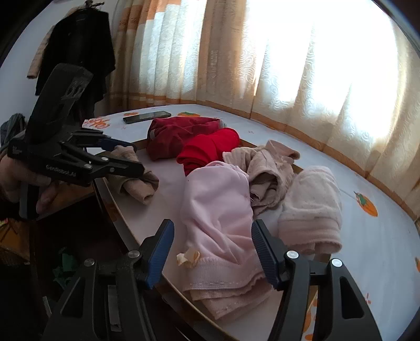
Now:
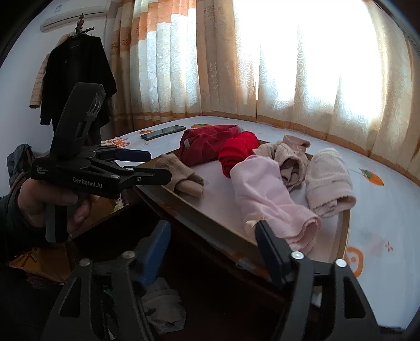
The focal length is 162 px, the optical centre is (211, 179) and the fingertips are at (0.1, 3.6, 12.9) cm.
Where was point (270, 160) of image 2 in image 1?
[237, 171]
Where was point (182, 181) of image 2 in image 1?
[131, 180]
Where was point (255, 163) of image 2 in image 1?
[216, 173]
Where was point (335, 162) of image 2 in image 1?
[326, 189]
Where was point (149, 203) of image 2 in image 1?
[99, 199]
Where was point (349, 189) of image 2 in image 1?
[336, 231]
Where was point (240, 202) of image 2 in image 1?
[183, 221]
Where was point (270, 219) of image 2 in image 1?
[207, 259]
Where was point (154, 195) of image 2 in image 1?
[103, 190]
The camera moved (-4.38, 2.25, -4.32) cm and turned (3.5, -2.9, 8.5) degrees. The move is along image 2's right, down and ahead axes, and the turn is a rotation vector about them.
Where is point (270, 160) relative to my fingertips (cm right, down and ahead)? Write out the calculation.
Match in image 1: (237, 171)
Lens distortion: too large to triangulate
Estimated depth ≈ 20.1 cm
Right of the camera ≈ 7.7 cm
Down from the camera ≈ -2.5 cm
From the fingertips = (right, down, depth) - fingertips = (7.7, -2.5, 20.1) - (0.1, 3.6, 12.9) = (7.6, -6.1, 7.2) cm
If I closed now, would that point be between the fingertips? no
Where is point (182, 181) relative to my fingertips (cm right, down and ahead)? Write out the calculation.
Match in image 1: (131, 180)
Lens distortion: too large to triangulate
Estimated depth ≈ 21.7 cm
Right of the camera = (x - centre x) × depth / focal length = (182 - 211) × 21.7 / 162 = -3.9 cm
Down from the camera = (y - centre y) × depth / focal length = (181 - 179) × 21.7 / 162 = 0.3 cm
From the fingertips = (right, down, depth) - fingertips = (-3.9, 0.3, 21.7) - (0.1, 3.6, 12.9) = (-4.0, -3.3, 8.8) cm
If I closed now, would that point be between the fingertips? no
